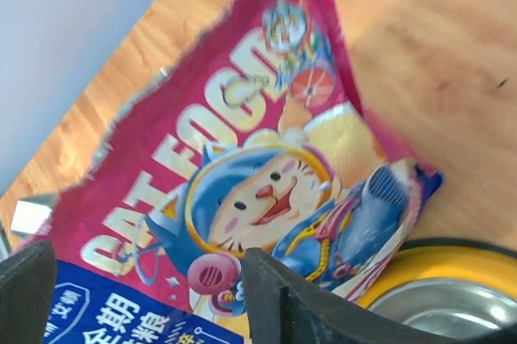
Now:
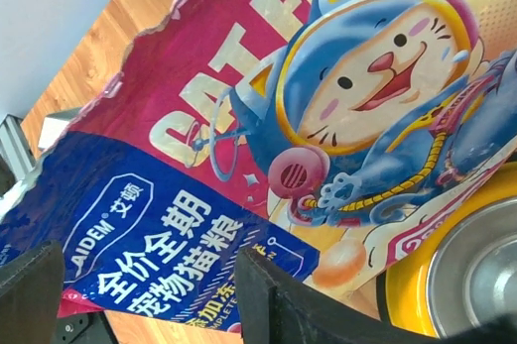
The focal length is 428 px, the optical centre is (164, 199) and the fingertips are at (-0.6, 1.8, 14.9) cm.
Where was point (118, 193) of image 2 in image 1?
[58, 299]
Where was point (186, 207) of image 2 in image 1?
[117, 307]
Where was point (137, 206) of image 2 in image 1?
[75, 308]
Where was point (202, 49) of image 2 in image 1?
[117, 191]
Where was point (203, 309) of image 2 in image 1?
out of view
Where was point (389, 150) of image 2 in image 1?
[288, 253]
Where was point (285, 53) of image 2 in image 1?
[187, 187]
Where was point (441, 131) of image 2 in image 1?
[325, 238]
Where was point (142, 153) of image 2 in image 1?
[76, 267]
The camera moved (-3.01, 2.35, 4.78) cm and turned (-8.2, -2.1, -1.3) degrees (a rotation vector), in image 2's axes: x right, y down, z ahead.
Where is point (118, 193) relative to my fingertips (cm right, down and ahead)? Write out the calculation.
In image 1: (58, 299)
Lens distortion: small
Without the rotation = (58, 299) rotated by (8.2, 2.1, 1.3) degrees = (75, 233)
Parallax in x = 75 − 118 = -43 px
Pixels from centre = 75 − 164 = -89 px
Depth = (focal length × move right − pixels from centre × move ahead) / parallax = (428 × (-3.01) − (-89) × 4.78) / (-43) = (-1288.28 − (-425.42)) / (-43) = -862.86 / (-43) = 20.1 cm
Right of the camera = (x − centre x) × depth / focal length = (118 − 164) × 20.1 / 428 = -2.2 cm
Down from the camera = (y − centre y) × depth / focal length = (193 − 199) × 20.1 / 428 = -0.3 cm
Offset = (right, down, depth) − fingertips = (-2.2, -0.3, 20.1) − (-0.6, 1.8, 14.9) = (-1.6, -2.1, 5.2) cm
Between the fingers? no
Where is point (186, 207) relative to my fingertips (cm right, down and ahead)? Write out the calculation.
In image 1: (117, 307)
Lens distortion: small
Without the rotation = (117, 307) rotated by (8.2, 2.1, 1.3) degrees = (132, 243)
Parallax in x = 132 − 186 = -54 px
Pixels from centre = 132 − 164 = -32 px
Depth = (focal length × move right − pixels from centre × move ahead) / parallax = (428 × (-3.01) − (-32) × 4.78) / (-54) = (-1288.28 − (-152.96)) / (-54) = -1135.32 / (-54) = 21.0 cm
Right of the camera = (x − centre x) × depth / focal length = (186 − 164) × 21.0 / 428 = 1.1 cm
Down from the camera = (y − centre y) × depth / focal length = (207 − 199) × 21.0 / 428 = 0.4 cm
Offset = (right, down, depth) − fingertips = (1.1, 0.4, 21.0) − (-0.6, 1.8, 14.9) = (1.7, -1.4, 6.1) cm
Between the fingers? no
